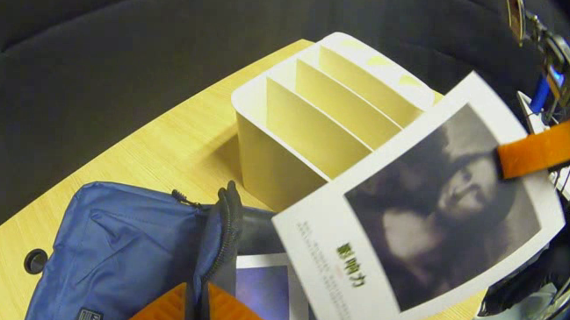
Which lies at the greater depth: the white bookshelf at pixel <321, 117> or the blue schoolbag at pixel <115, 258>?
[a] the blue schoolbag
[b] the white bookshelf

b

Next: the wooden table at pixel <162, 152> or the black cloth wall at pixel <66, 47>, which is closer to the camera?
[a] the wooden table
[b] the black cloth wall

b

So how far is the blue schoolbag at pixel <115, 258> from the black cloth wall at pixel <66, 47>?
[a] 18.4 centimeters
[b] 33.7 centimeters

b

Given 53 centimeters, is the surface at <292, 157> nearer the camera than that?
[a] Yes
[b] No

a

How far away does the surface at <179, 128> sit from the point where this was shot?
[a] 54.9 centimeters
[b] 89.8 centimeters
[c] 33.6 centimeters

a

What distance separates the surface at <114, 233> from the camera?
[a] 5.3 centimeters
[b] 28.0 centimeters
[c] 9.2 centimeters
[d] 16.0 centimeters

b

